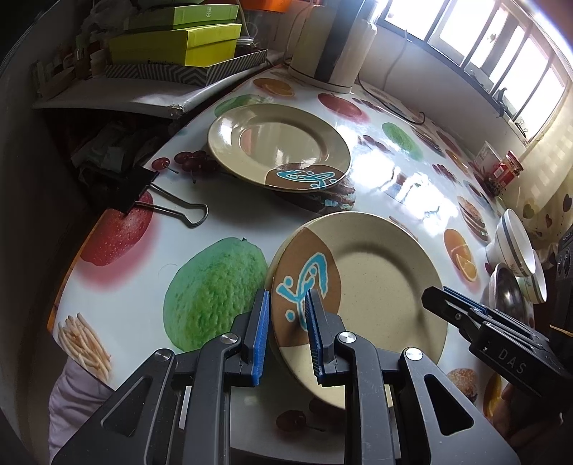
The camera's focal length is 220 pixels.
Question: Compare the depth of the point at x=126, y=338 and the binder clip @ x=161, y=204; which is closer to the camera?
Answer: the point at x=126, y=338

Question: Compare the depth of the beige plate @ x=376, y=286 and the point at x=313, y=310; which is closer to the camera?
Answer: the point at x=313, y=310

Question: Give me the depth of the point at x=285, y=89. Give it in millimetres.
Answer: approximately 313 mm

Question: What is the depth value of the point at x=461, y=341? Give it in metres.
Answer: approximately 0.162 m

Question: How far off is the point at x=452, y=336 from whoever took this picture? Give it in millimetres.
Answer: approximately 163 mm

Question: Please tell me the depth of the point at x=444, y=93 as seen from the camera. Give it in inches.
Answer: approximately 16.9 in

